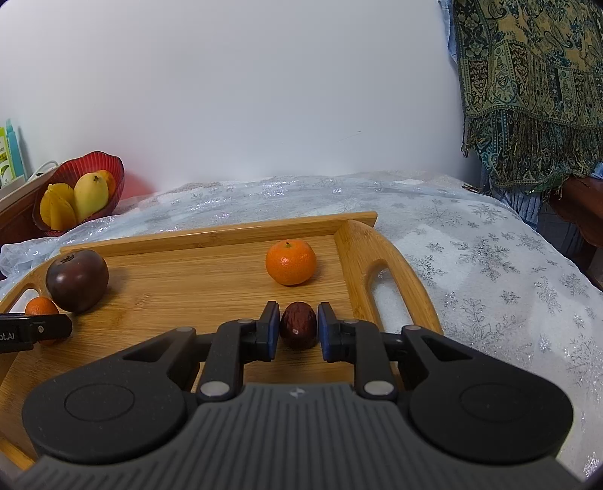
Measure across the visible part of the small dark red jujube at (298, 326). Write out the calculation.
Real span ≈ 2.8 cm
Edges: (298, 301), (298, 349)
Span in the image = 349 - 301 = 48 px
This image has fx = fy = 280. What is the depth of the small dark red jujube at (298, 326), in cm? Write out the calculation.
Distance = focal length × real span / span in the image = 280 × 2.8 / 48 = 16.3 cm
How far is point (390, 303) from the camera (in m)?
0.185
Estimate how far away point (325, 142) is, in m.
0.534
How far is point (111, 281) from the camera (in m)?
0.229
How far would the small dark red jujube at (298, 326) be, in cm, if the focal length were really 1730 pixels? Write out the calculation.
Distance = focal length × real span / span in the image = 1730 × 2.8 / 48 = 100.9 cm
